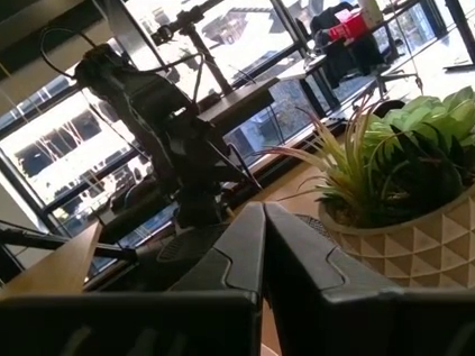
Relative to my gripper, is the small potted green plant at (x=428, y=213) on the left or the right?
Right
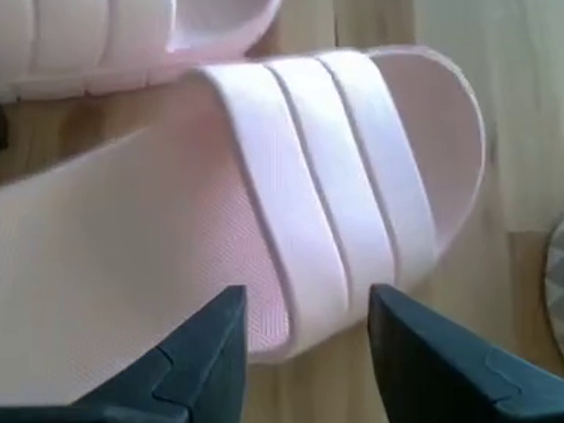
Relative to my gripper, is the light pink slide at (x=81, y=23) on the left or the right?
Left
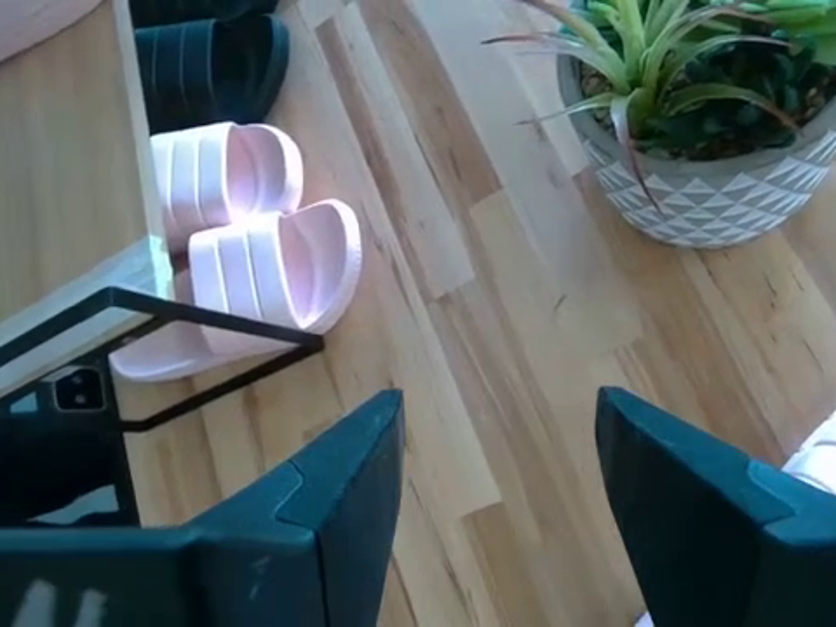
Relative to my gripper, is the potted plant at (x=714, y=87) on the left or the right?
Right
